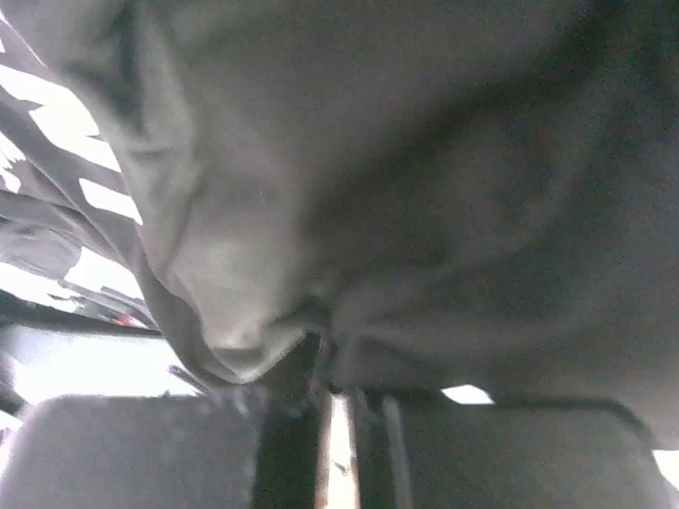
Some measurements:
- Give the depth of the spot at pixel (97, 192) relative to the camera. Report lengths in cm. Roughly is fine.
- 17 centimetres.
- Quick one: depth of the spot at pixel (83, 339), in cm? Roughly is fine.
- 19 centimetres.
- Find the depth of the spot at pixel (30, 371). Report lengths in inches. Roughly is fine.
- 7 inches.
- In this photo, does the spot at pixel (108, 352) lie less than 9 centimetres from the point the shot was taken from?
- Nope.
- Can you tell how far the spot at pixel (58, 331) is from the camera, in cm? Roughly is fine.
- 18 centimetres.
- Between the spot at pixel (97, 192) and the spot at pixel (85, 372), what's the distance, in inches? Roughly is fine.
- 4 inches.
